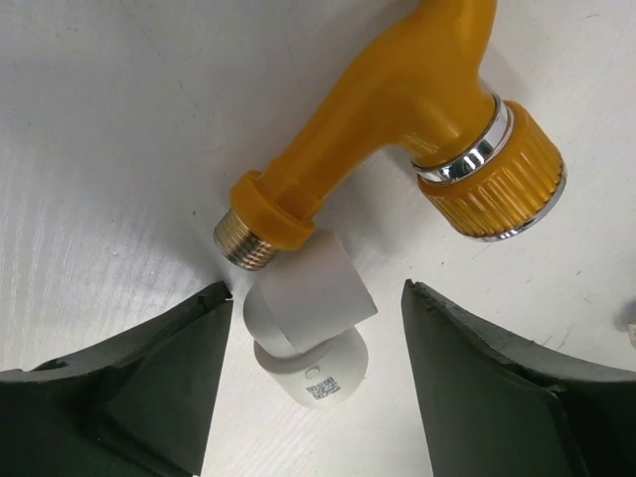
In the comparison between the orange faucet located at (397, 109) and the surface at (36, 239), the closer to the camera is the orange faucet located at (397, 109).
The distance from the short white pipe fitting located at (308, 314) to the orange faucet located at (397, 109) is 6.2 centimetres.
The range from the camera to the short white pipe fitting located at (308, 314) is 11.6 centimetres.
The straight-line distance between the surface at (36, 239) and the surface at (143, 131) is 5.0 centimetres.
